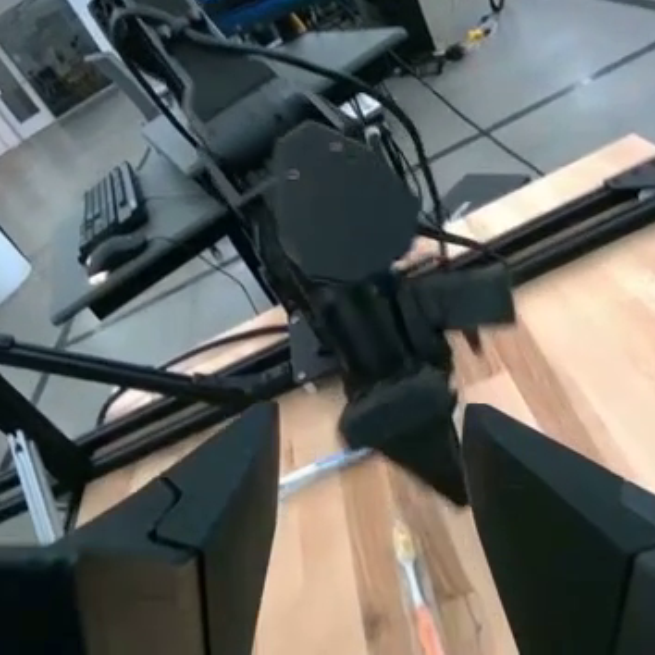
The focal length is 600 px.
If I widen the canvas only on the side opposite where the orange handle seen at (428, 630) lies relative to the gripper, do I extend the right or left edge?
left

If you stood where the camera is, facing the same way, which way, right or left, would you turn your head to look straight at the orange handle seen at (428, 630)?
right

